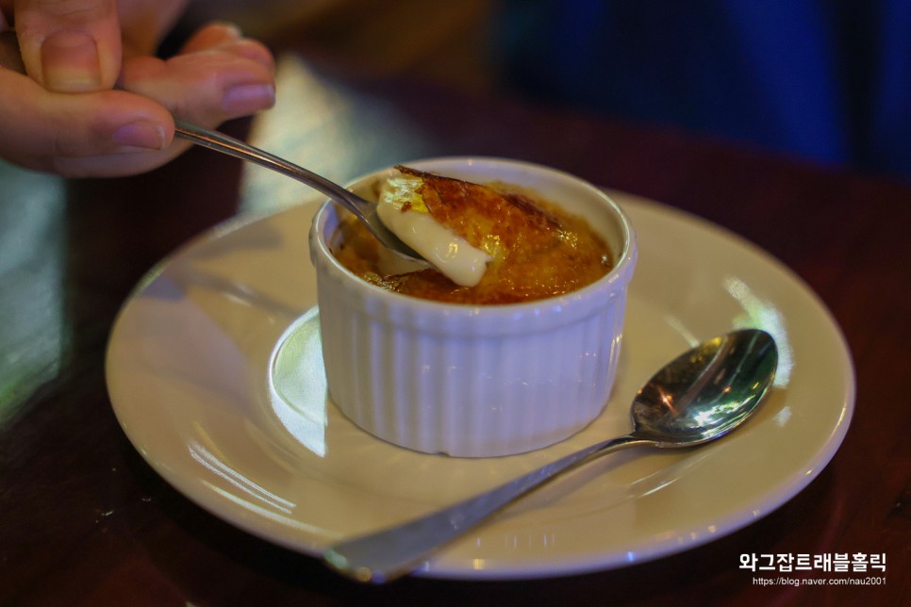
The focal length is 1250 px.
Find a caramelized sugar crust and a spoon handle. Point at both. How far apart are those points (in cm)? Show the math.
Caramelized sugar crust: pixel (500, 233), depth ~ 35.3 cm
Spoon handle: pixel (450, 522), depth ~ 29.8 cm
Offset in the image plane ~ 7.4 cm
Depth offset = 35.3 - 29.8 = 5.5 cm
Total distance = sqrt(offset in the image plane**2 + depth offset**2) = sqrt(7.4**2 + 5.5**2) = 9.2 cm
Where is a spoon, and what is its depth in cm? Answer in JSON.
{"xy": [654, 416], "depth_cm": 35.6}
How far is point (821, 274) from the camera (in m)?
0.446
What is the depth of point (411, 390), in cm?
34.3
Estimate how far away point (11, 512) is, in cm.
32.4
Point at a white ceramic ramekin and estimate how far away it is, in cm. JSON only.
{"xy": [474, 344], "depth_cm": 33.1}
